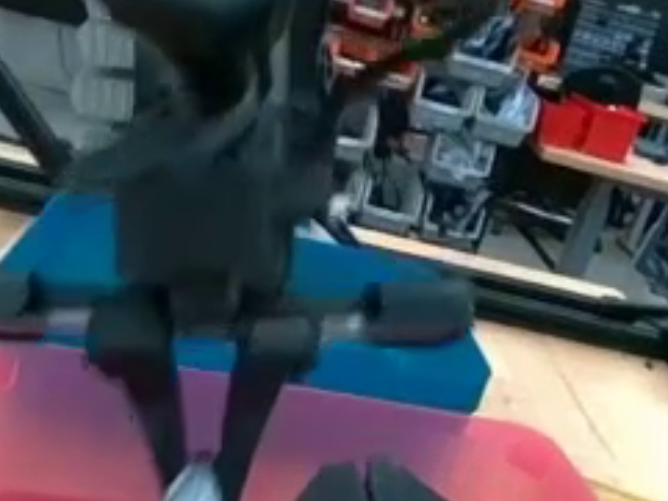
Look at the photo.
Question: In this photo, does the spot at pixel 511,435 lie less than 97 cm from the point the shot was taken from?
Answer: Yep.

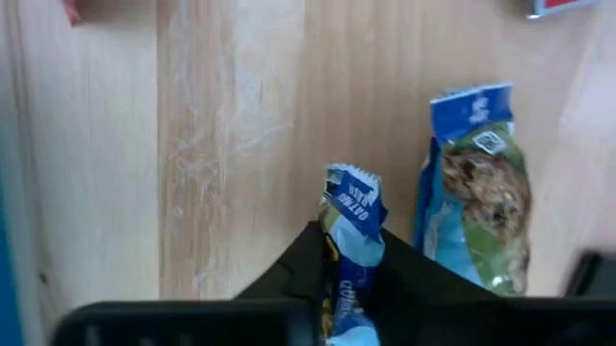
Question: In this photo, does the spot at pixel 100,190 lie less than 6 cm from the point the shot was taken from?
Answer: Nope.

